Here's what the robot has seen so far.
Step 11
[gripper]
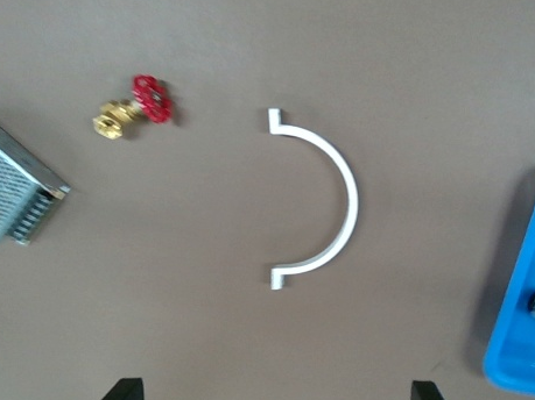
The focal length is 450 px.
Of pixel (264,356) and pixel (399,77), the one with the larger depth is pixel (264,356).
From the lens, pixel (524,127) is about 46.1 cm away.
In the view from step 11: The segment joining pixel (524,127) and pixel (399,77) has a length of 14.4 cm.
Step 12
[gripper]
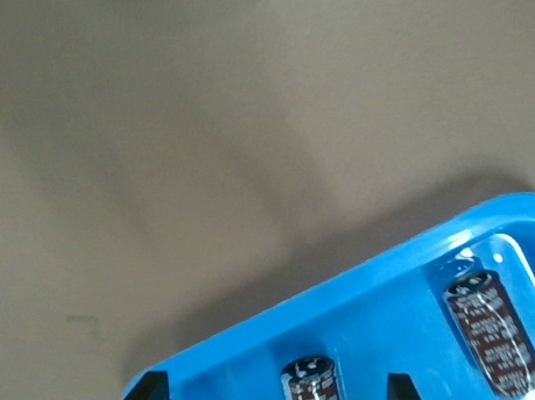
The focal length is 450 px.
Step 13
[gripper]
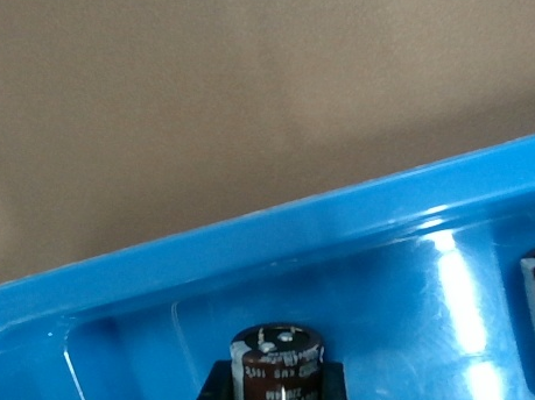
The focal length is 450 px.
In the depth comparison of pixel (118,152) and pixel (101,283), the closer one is pixel (101,283).
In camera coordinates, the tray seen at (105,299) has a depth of 13.8 cm.
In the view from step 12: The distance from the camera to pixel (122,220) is 26.5 cm.
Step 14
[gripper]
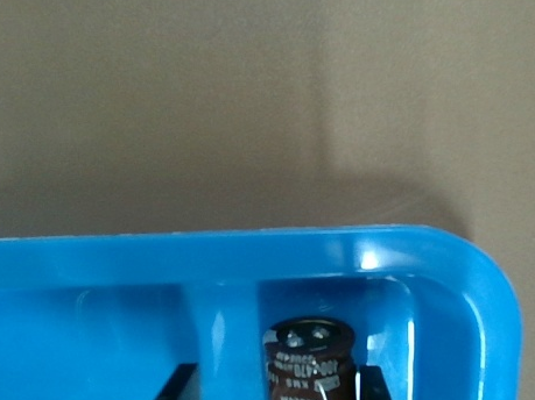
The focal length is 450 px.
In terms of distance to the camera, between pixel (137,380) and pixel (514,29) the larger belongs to pixel (137,380).
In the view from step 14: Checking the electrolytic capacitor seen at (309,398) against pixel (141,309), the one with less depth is the electrolytic capacitor seen at (309,398).
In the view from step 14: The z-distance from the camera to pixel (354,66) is 14.6 cm.
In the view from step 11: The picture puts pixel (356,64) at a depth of 47.2 cm.
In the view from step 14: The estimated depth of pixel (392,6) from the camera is 14.2 cm.
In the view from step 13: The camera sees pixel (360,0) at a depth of 14.8 cm.
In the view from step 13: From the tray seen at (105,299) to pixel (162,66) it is 8.0 cm.
